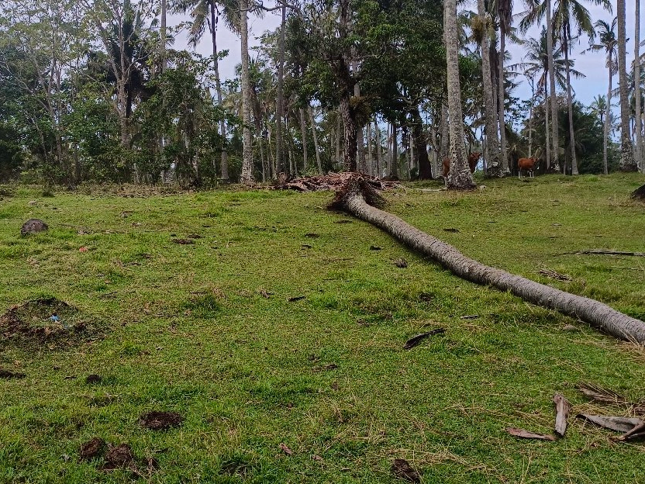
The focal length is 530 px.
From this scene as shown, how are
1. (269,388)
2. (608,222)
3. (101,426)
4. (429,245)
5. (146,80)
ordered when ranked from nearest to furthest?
1. (101,426)
2. (269,388)
3. (429,245)
4. (608,222)
5. (146,80)

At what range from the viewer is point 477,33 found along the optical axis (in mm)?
16741

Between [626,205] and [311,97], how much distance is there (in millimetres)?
10142

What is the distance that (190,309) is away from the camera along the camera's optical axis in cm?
483

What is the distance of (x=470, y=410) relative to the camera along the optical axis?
3102 mm

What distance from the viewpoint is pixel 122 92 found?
2124 centimetres

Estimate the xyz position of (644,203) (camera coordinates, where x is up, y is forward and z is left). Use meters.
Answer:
(0.73, 11.26, -6.06)

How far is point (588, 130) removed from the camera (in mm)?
39306

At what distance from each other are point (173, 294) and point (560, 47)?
34.5 m

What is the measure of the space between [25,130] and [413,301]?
20459 millimetres

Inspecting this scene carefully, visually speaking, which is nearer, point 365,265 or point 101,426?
point 101,426

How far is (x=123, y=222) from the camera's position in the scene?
9.42 meters

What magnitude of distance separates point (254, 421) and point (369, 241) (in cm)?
549

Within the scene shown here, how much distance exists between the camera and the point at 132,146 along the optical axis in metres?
19.7

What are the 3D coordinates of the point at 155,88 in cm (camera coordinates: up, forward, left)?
(650, 2155, 704)

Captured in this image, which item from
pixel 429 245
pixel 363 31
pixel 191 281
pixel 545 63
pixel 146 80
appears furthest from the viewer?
pixel 545 63

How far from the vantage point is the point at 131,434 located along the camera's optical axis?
2.71m

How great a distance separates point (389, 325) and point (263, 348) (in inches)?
45.1

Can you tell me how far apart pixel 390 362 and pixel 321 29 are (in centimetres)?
1493

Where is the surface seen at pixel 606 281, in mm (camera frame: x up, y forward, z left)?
(-393, 5837, -2797)

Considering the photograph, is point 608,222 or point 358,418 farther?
point 608,222

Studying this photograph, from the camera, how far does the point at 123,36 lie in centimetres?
2181

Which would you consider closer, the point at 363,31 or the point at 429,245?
the point at 429,245
